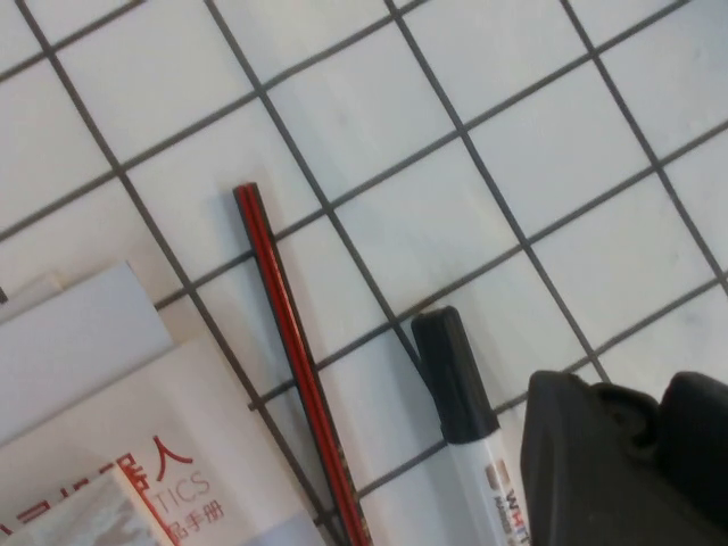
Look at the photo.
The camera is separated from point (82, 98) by 21 cm.
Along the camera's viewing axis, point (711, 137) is 22 cm out.
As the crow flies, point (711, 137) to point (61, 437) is 21 cm.
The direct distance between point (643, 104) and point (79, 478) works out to 20 cm.
